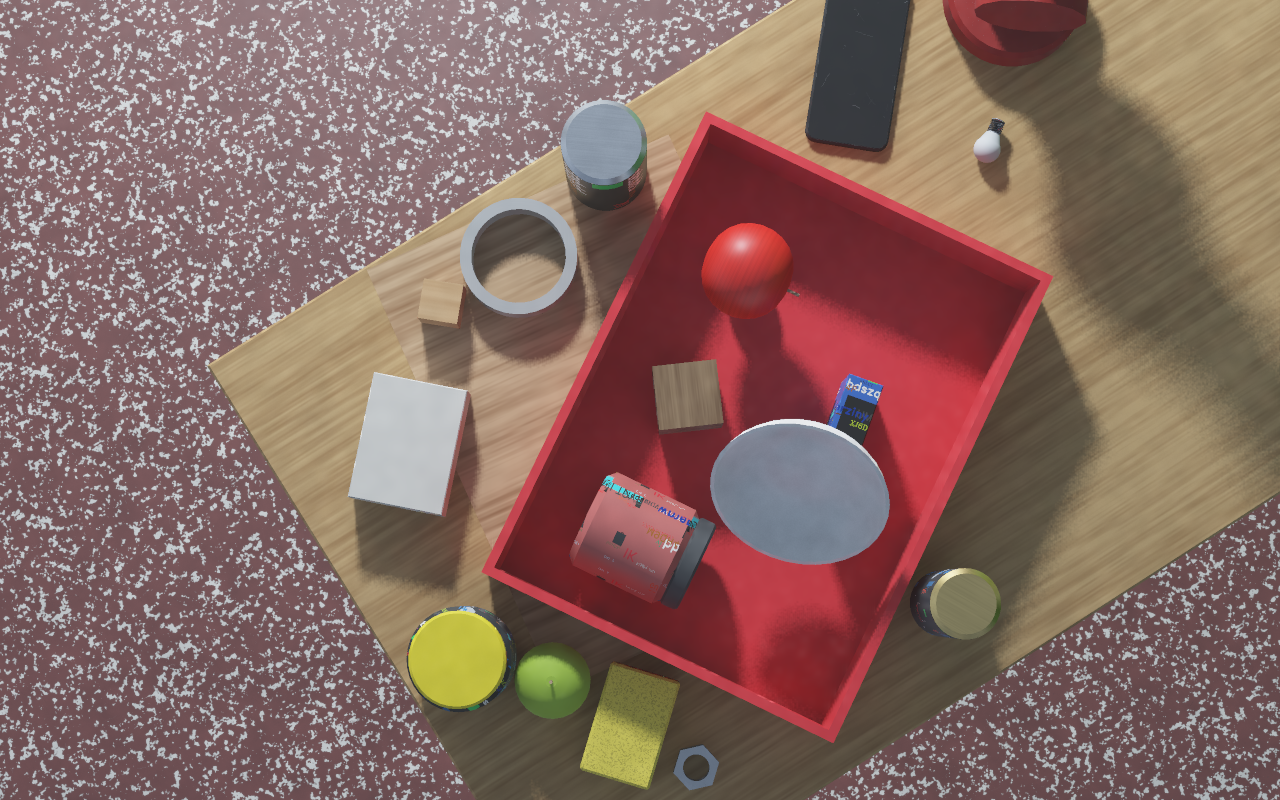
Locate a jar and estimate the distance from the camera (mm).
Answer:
[461,658], 1694 mm

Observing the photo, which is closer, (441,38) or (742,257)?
(742,257)

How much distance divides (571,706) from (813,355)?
343 mm

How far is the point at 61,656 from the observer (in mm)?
2700

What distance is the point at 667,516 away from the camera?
1.727m

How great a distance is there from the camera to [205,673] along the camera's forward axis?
2.698 m

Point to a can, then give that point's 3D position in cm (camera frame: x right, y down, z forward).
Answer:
[604,154], at (-2.7, -18.7, 170.5)

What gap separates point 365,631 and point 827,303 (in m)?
1.072

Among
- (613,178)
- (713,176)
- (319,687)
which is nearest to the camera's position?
(613,178)

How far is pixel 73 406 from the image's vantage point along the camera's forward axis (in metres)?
2.727

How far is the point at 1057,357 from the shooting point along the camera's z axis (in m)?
1.814

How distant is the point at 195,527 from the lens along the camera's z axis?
8.903ft

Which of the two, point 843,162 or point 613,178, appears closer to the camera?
point 613,178

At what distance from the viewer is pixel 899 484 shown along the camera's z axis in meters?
1.802

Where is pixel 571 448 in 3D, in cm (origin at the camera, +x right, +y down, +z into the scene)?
(-5.5, 3.9, 180.4)

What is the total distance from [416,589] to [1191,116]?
73.9 centimetres

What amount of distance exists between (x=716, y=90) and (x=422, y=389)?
0.344 meters

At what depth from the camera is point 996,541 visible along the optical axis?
1801mm

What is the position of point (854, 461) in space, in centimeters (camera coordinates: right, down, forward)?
(16.3, 4.7, 170.6)
